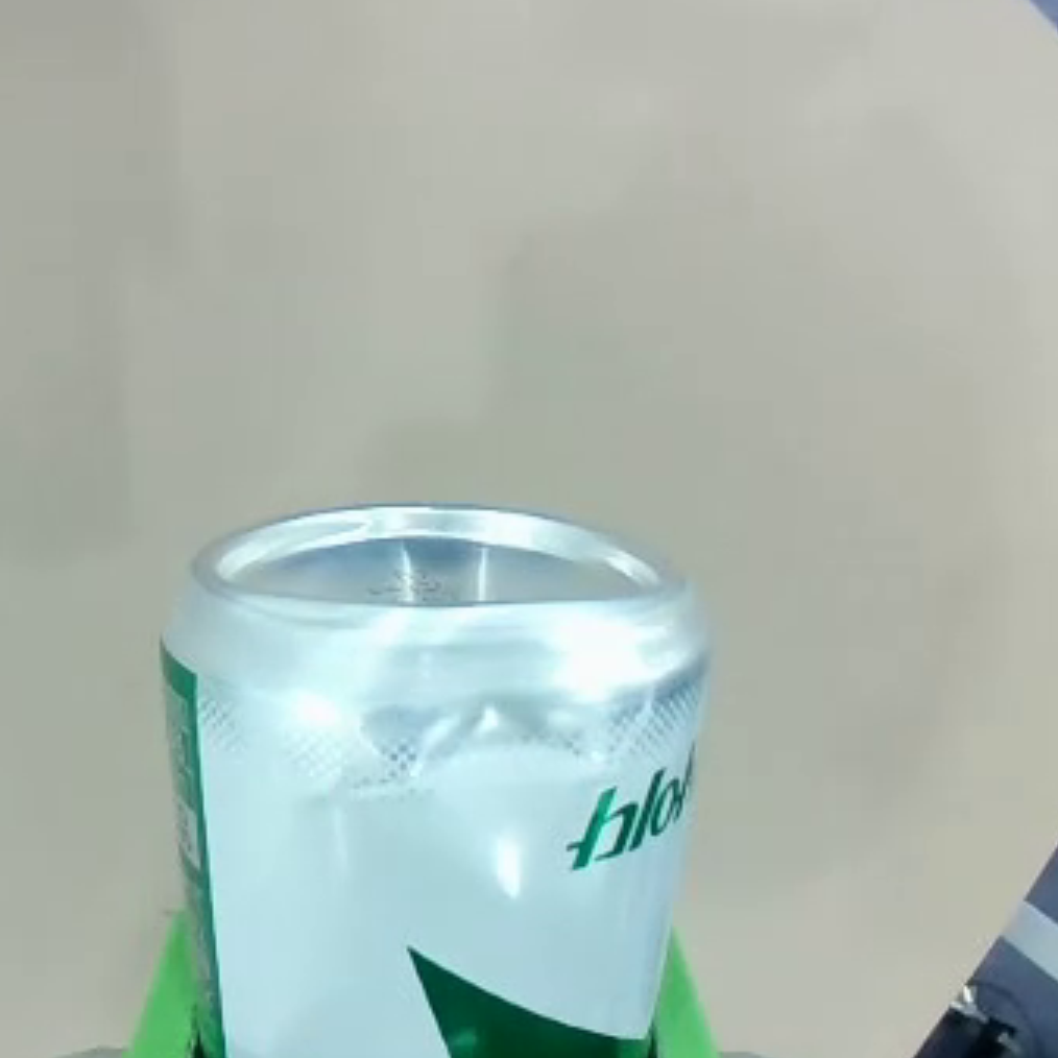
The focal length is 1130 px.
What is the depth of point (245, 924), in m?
0.103
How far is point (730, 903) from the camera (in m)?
0.353
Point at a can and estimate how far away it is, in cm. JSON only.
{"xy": [433, 705], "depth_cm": 9.0}
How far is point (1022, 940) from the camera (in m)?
1.302
